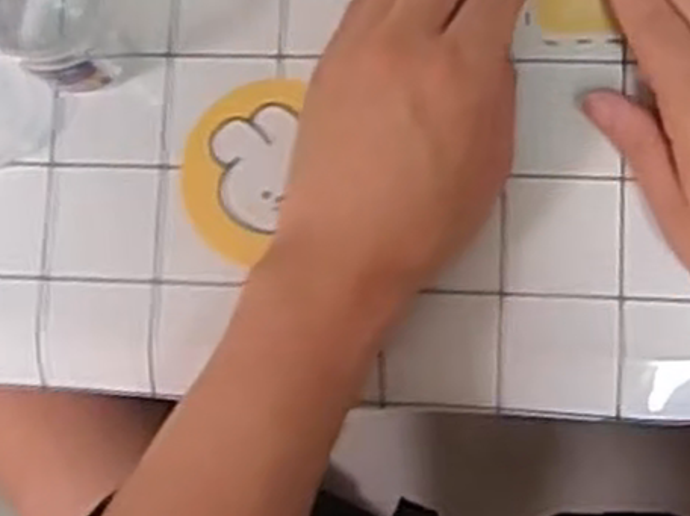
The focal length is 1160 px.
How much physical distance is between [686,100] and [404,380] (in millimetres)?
159

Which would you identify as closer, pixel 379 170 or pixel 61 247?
pixel 379 170

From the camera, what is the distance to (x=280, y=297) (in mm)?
430

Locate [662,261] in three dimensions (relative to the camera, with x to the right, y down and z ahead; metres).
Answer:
(0.128, 0.001, 0.463)

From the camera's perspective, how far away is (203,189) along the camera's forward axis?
0.489m

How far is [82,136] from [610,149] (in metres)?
0.222

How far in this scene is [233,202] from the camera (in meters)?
0.487

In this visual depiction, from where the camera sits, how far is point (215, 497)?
16.19 inches

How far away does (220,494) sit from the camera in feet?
1.350

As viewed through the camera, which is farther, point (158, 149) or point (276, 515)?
point (158, 149)

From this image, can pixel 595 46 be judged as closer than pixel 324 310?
No

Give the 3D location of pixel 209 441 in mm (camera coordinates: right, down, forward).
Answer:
(-48, 65, 418)

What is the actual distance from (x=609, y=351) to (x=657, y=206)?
6.3 cm

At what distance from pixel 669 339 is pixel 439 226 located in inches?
4.35

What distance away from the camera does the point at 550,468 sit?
1.117 metres

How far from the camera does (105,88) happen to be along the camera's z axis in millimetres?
493

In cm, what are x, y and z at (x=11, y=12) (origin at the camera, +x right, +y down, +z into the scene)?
(-14.0, -10.3, 49.2)

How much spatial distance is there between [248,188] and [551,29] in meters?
0.143

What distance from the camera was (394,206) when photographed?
420mm

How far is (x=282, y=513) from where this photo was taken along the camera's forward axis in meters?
0.421
